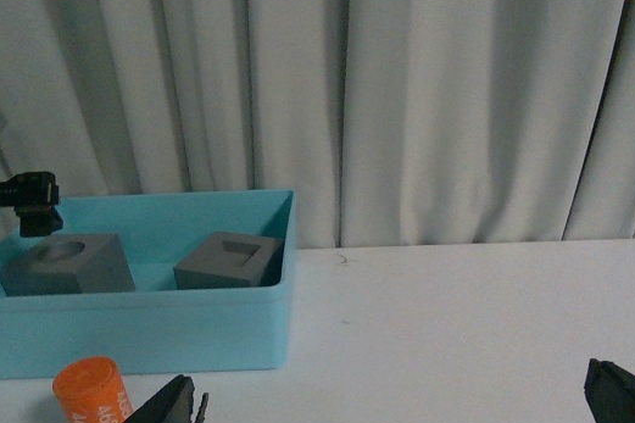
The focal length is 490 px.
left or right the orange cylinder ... left
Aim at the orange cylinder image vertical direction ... down
